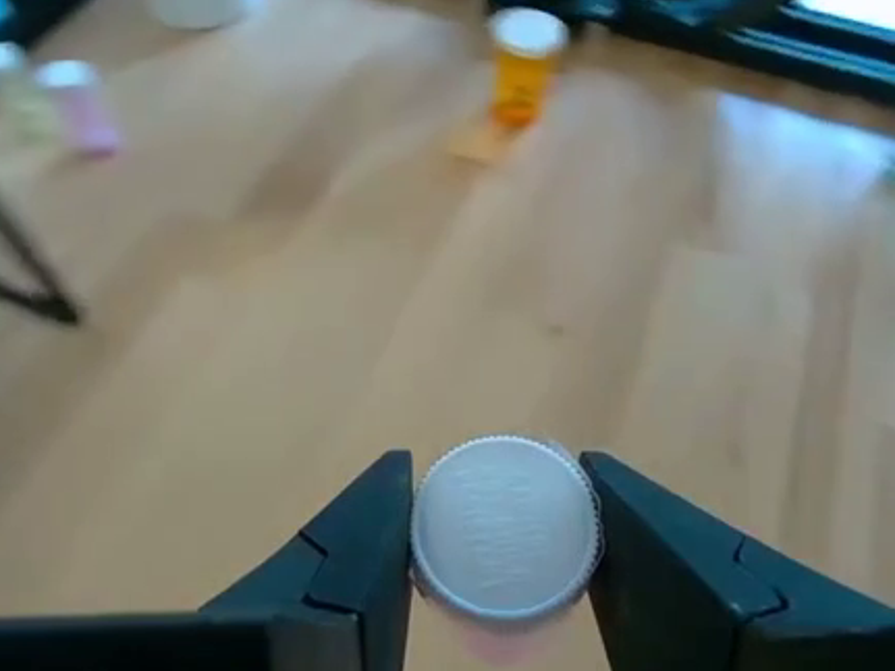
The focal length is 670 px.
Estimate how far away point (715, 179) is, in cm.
48.4
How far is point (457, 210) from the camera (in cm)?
45.9
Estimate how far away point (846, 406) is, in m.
0.392
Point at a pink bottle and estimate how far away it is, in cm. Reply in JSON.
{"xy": [67, 77], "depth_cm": 42.8}
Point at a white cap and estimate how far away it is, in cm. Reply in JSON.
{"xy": [528, 32], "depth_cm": 45.6}
